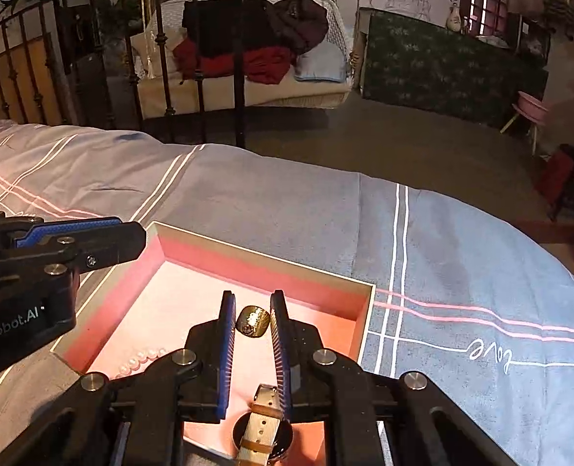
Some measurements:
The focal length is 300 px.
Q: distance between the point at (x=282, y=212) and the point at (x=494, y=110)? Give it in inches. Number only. 108.0
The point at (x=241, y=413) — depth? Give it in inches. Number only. 7.5
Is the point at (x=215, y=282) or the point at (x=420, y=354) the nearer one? point at (x=420, y=354)
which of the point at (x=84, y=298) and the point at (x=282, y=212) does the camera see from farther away point at (x=282, y=212)
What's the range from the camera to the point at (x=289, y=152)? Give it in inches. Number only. 58.4
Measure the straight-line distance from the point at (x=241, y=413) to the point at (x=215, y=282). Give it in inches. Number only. 4.9
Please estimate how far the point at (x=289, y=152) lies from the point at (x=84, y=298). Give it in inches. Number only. 52.9
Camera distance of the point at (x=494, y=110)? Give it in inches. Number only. 80.6
